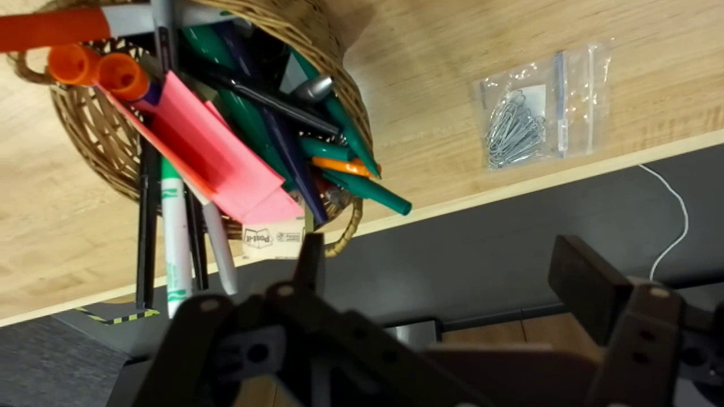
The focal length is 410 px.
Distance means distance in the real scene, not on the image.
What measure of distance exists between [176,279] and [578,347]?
2445 millimetres

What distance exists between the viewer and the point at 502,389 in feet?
0.27

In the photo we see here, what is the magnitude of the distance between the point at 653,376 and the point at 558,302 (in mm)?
2623

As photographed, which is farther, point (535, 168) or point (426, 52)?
point (535, 168)

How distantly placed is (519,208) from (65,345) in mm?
3545

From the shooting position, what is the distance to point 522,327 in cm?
242.8

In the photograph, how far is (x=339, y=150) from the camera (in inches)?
8.88

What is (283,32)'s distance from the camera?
18.9 cm

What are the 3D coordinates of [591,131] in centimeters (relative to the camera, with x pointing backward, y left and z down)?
(-35.3, -19.4, -6.2)

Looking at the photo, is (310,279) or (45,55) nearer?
(310,279)

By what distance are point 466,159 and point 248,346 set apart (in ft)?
1.02

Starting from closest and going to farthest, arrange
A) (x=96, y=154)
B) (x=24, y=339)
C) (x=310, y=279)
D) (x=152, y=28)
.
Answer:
(x=310, y=279) < (x=152, y=28) < (x=96, y=154) < (x=24, y=339)

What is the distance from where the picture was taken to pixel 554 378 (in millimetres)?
86

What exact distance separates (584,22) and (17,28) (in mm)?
325

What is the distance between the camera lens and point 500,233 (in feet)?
6.58

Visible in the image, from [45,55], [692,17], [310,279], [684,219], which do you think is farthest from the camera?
[684,219]

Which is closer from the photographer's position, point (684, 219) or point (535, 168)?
point (535, 168)

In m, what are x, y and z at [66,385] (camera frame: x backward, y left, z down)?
(-3.859, 2.751, 1.689)

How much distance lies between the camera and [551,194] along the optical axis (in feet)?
5.94

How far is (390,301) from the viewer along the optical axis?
250.4 cm

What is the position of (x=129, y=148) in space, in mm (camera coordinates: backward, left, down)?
(-272, 153, -36)

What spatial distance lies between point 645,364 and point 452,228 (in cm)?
195.1

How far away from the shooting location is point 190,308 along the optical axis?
0.10 m
